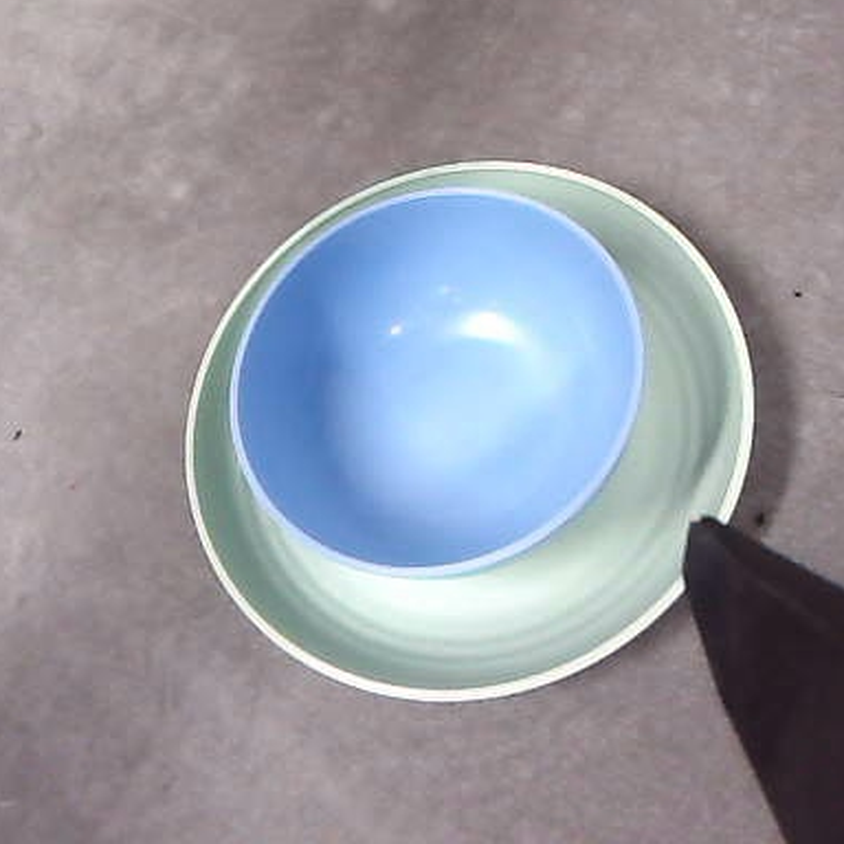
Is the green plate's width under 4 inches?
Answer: No
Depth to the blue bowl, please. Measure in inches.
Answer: 15.0 inches
